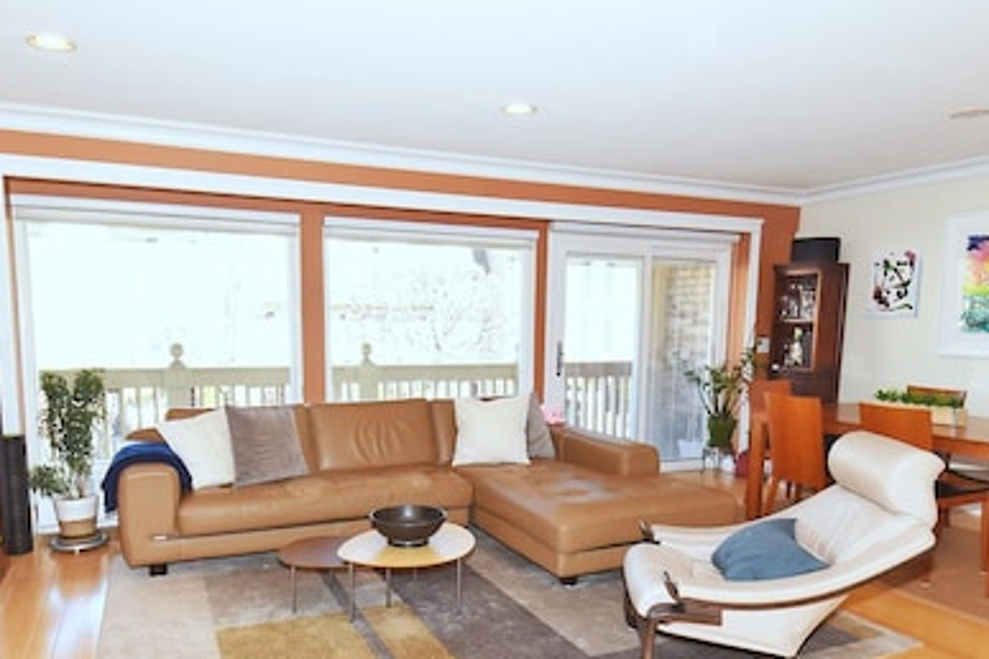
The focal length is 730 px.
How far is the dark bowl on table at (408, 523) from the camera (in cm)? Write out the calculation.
Opposite edges: (370, 520), (445, 520)
True size ≈ 33.6 cm
Size in the image = 445 - 370 = 75 px
Depth = focal length × true size / size in the image = 730 × 33.6 / 75 = 327.0 cm
